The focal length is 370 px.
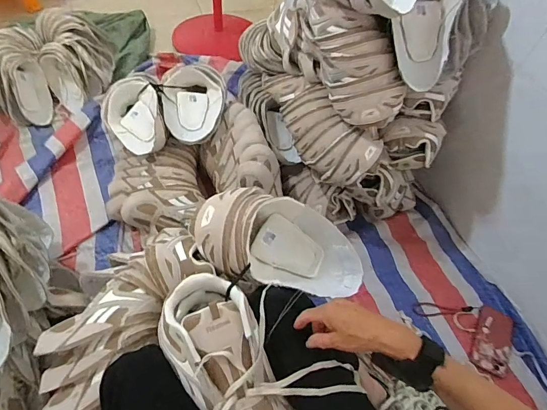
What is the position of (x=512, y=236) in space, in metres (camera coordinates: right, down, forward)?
(0.552, 0.073, 0.914)

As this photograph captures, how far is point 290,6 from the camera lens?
99.0 centimetres

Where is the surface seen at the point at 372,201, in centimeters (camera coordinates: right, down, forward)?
(24.8, -1.0, 96.4)

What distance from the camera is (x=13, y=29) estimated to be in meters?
1.240

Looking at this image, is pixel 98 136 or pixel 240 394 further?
pixel 98 136

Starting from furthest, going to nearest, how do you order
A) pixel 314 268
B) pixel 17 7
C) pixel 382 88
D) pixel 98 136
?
pixel 17 7, pixel 98 136, pixel 382 88, pixel 314 268

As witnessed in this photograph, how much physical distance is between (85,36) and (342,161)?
41.44 inches

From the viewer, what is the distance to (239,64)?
1.390 m

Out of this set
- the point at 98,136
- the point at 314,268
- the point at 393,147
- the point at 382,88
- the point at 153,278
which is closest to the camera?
the point at 153,278

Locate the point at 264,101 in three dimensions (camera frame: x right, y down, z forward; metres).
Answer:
(-0.027, -0.297, 1.070)

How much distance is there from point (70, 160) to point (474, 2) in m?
1.090

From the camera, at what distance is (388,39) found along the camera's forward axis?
77.5cm

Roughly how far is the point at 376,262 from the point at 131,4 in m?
1.606

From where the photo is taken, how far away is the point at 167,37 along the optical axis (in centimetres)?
154.9

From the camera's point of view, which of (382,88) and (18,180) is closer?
(382,88)

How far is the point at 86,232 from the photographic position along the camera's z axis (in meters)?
0.970

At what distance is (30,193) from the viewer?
3.271ft

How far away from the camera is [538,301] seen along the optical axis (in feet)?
2.875

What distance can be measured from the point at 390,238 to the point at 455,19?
539 mm

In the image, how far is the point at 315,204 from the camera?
973mm

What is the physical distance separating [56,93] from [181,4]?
770mm

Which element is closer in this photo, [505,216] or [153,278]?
[153,278]

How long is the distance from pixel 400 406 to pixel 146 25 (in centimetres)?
154.0
